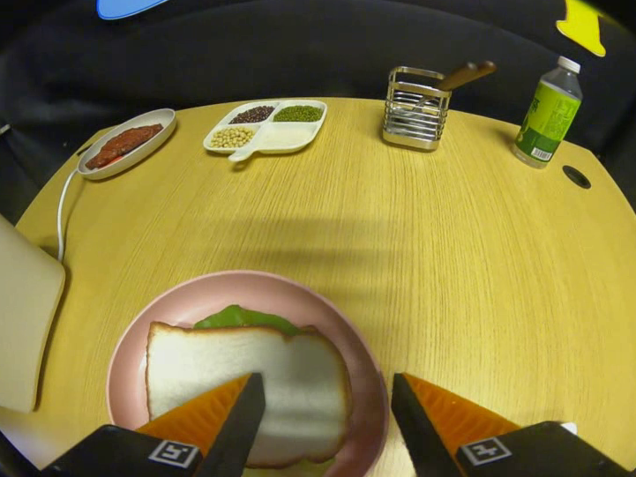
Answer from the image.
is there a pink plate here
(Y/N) Y
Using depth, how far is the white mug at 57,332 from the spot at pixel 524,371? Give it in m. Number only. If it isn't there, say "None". None
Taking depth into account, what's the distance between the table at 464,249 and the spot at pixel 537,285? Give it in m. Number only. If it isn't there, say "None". 0.08
